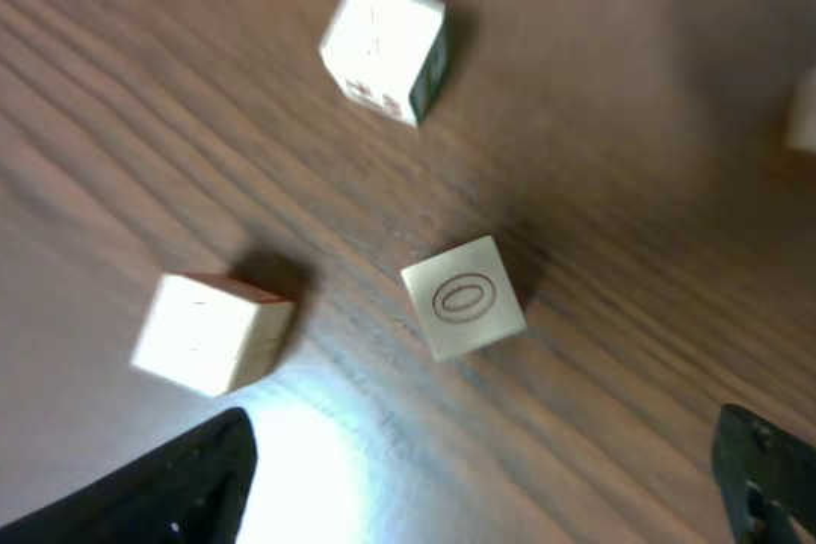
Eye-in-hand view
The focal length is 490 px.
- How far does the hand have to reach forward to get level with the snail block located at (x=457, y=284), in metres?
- ~0.060 metres
